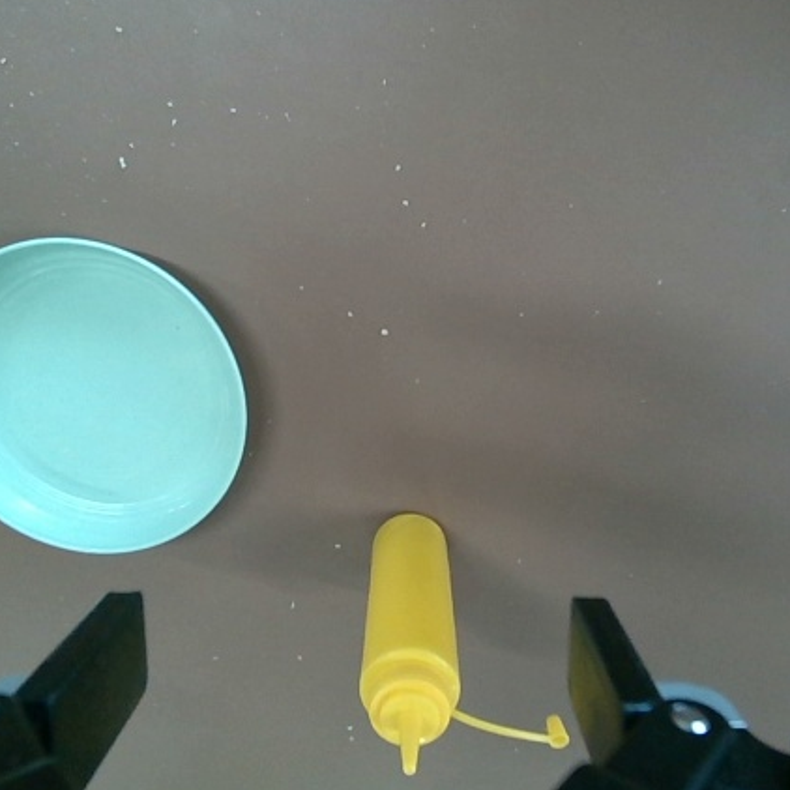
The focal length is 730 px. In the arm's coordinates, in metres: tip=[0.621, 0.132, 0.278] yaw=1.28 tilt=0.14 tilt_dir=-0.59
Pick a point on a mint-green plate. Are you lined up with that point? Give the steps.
Mint-green plate: pixel (81, 394)
Where the gripper would land: (409, 334)
Error right in the image ≈ -0.204 m
Error up in the image ≈ -0.037 m
Image right, in the arm's axes = (cos(yaw), sin(yaw)) = (cos(1.28), sin(1.28)) = (0.287, 0.958)
Image up, in the arm's axes = (-sin(yaw), cos(yaw)) = (-0.958, 0.287)
Move = error right × image right + error up × image up = -0.204 × (0.287, 0.958) + (-0.037) × (-0.958, 0.287) = (-0.023, -0.206) m
Target = tip + move = (0.621, 0.132) + (-0.023, -0.206) = (0.598, -0.074) m
Distance to move = √((-0.023)² + (-0.206)²) = 0.207 m
Lined up (within 0.02 m)? 0.207 ≥ 0.02, so no
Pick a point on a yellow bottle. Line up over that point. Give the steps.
Yellow bottle: pixel (410, 687)
Where the gripper would land: (409, 334)
Error right in the image ≈ 0.005 m
Error up in the image ≈ -0.134 m
Image right, in the arm's axes = (cos(yaw), sin(yaw)) = (cos(1.28), sin(1.28)) = (0.287, 0.958)
Image up, in the arm's axes = (-sin(yaw), cos(yaw)) = (-0.958, 0.287)
Move = error right × image right + error up × image up = 0.005 × (0.287, 0.958) + (-0.134) × (-0.958, 0.287) = (0.130, -0.034) m
Target = tip + move = (0.621, 0.132) + (0.130, -0.034) = (0.751, 0.098) m
Distance to move = √(0.130² + (-0.034)²) = 0.134 m
Lined up before moving (within 0.02 m)? 0.134 ≥ 0.02, so no
